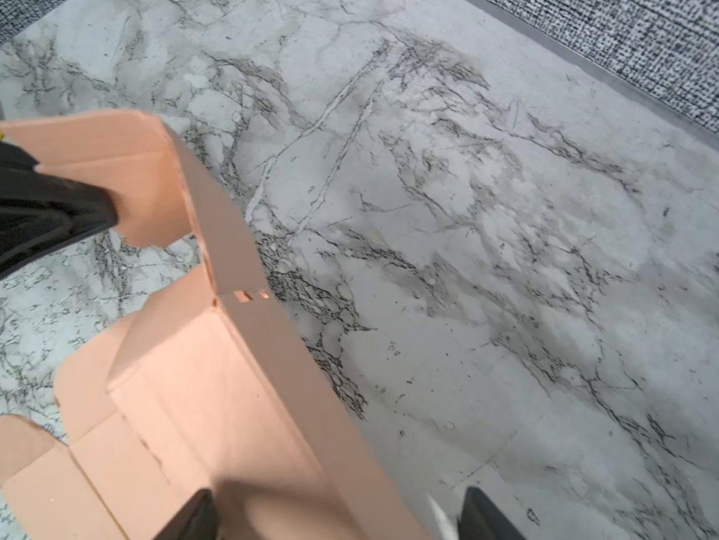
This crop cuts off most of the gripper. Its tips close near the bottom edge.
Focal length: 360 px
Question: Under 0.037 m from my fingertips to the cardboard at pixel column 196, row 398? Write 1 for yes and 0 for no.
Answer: 0

